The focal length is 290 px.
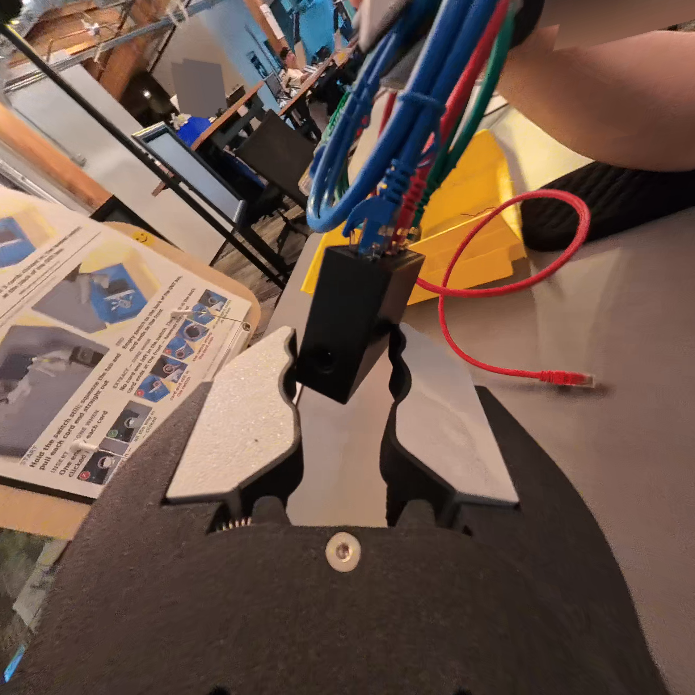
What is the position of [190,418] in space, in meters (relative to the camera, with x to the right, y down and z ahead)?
(-0.042, 0.019, 0.079)

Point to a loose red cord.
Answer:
(443, 319)

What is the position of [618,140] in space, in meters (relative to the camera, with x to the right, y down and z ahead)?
(0.252, -0.192, 0.271)

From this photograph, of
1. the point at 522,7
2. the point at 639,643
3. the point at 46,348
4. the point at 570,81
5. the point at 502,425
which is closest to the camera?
the point at 639,643

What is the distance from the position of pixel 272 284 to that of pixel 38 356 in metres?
2.715

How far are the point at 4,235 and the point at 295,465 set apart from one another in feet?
1.556

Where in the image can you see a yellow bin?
[481,210]

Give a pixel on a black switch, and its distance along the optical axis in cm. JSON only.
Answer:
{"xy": [338, 319], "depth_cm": 10.3}

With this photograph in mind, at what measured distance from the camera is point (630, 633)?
4.5 cm

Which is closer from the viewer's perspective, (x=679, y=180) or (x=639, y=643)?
(x=639, y=643)

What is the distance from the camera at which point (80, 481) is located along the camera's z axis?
275 millimetres

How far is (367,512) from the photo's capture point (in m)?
0.303

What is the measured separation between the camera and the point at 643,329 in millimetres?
253

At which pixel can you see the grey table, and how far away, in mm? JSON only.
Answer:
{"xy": [608, 456], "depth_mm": 220}

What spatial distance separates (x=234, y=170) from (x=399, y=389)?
312.3cm

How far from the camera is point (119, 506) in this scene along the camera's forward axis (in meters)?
0.059

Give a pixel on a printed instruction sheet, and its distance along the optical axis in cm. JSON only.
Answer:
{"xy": [113, 338], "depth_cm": 33.3}

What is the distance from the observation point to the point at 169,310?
378 mm

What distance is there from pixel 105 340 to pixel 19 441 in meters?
0.116

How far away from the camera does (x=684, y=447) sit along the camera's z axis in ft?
0.656

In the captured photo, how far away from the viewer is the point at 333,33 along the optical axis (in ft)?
14.920

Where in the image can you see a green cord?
(485, 94)
